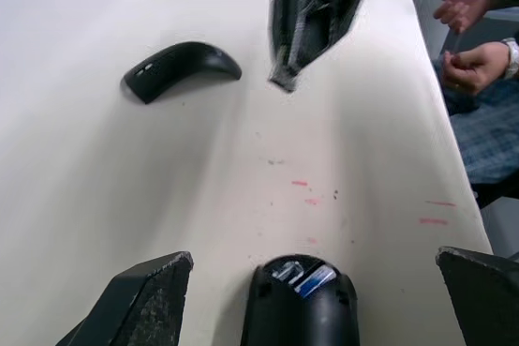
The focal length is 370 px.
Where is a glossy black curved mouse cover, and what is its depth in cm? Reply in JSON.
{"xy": [182, 68], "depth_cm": 33.5}
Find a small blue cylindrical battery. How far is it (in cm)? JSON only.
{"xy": [310, 278], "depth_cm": 19.5}
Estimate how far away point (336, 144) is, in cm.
30.9
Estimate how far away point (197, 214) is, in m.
0.249
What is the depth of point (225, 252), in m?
0.230
